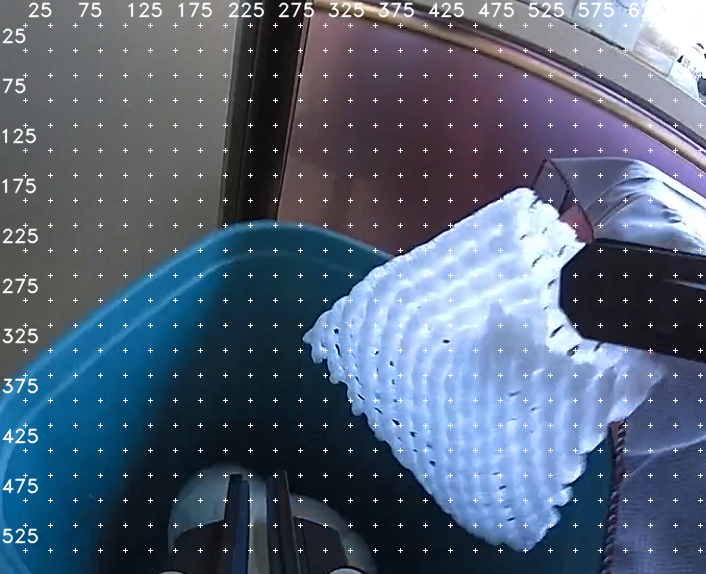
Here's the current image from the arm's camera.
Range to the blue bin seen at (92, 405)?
About 0.149 m.

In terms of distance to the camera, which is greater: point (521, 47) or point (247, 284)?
Point (521, 47).

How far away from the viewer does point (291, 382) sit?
About 0.235 m.

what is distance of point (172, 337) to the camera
About 0.184 m.

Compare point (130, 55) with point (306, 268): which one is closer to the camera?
Point (306, 268).

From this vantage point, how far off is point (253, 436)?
About 0.248 m.

